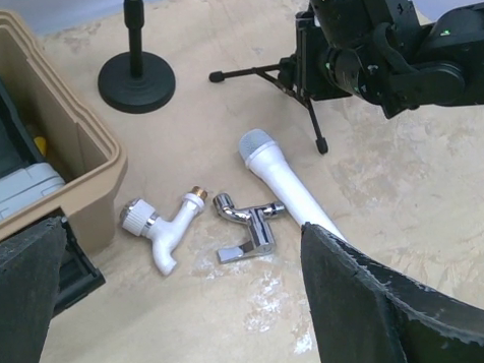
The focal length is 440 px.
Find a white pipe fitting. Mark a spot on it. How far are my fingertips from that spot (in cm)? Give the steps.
Where the fingertips would meet: pixel (183, 231), depth ≈ 14.8 cm
White pipe fitting: pixel (141, 221), depth ≈ 48.4 cm
Ahead = object depth − fingertip depth = 48.4 − 14.8 = 33.6 cm
Right of the fingertips ≈ -6.4 cm
Down from the fingertips ≈ 4.4 cm
Straight-line distance = √(ahead² + right² + down²) = √(33.6² + (-6.4)² + 4.4²) = 34.5 cm
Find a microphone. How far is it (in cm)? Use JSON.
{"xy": [261, 155], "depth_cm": 53.5}
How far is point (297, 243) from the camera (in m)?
0.522
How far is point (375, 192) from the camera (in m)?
0.573
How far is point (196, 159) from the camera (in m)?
0.574
